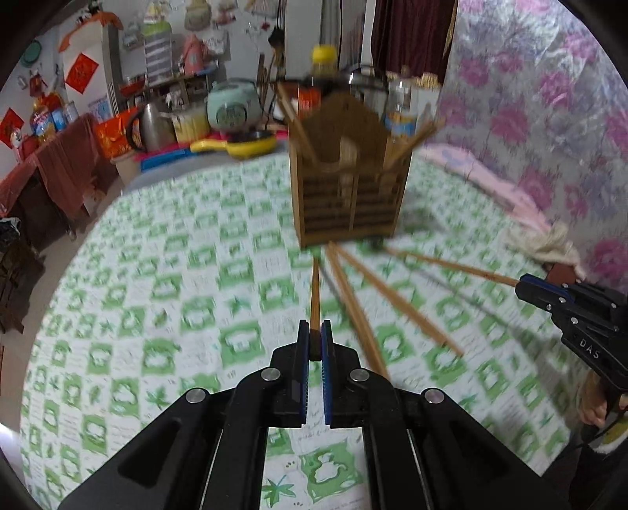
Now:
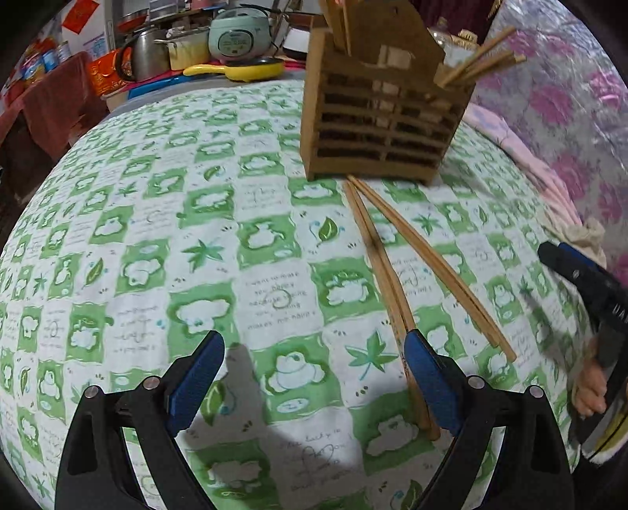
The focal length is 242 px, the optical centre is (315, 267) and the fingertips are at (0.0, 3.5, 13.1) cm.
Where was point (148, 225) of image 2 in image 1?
[196, 288]
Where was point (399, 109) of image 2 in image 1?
[356, 192]
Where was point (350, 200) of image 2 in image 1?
[330, 261]
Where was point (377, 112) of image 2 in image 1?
[341, 197]
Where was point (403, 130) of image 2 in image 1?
[363, 204]
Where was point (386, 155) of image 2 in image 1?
[352, 226]
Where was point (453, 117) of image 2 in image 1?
[398, 185]
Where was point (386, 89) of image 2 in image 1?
[344, 181]
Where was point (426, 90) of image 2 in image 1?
[375, 171]
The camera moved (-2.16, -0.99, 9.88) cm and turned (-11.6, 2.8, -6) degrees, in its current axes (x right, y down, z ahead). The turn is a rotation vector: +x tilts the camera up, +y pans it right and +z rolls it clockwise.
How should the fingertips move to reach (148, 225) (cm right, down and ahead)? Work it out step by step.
Same point in image 1: (196, 288)
Lens distortion: too large to triangulate
Estimated depth ≈ 15.9 cm
Right of the camera ≈ -13.4 cm
Down from the camera ≈ -3.4 cm
Offset = (right, down, depth) - fingertips = (-13.4, -3.4, 15.9) - (0.0, 3.5, 13.1) = (-13.4, -6.9, 2.8) cm
Would the fingertips close on that exact spot? no
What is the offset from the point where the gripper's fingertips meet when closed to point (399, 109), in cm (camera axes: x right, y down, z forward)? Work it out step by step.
Same point in image 1: (356, 192)
Lens distortion: too large to triangulate
Estimated depth ≈ 16.1 cm
Right of the camera ≈ 7.0 cm
Down from the camera ≈ -13.2 cm
Offset = (right, down, depth) - fingertips = (7.0, -13.2, 16.1) - (0.0, 3.5, 13.1) = (7.0, -16.7, 3.0) cm
Would the fingertips close on that exact spot? no
